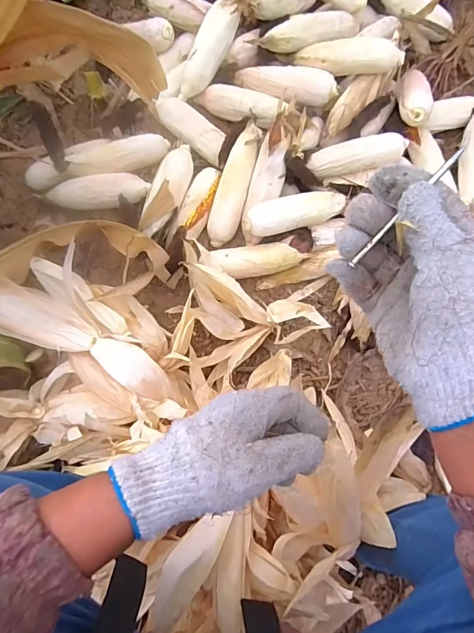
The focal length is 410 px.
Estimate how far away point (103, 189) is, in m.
0.764
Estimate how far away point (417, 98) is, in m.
0.750
